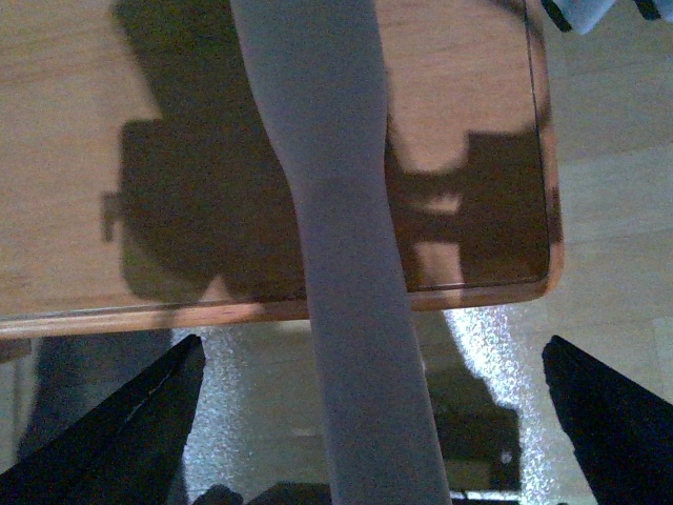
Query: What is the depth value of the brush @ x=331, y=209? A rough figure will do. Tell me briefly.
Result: From where the picture was taken, the brush @ x=331, y=209 is about 0.11 metres away.
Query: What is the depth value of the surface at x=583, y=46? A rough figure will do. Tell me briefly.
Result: From where the picture was taken, the surface at x=583, y=46 is about 0.62 metres away.
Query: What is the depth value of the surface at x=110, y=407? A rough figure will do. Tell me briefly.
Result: From where the picture was taken, the surface at x=110, y=407 is about 0.07 metres away.
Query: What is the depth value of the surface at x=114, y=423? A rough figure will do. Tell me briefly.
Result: From where the picture was taken, the surface at x=114, y=423 is about 0.07 metres away.
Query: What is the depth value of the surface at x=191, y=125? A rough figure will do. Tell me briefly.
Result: From where the picture was taken, the surface at x=191, y=125 is about 0.16 metres away.
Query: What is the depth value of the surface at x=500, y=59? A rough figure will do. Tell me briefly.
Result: From where the picture was taken, the surface at x=500, y=59 is about 0.15 metres away.
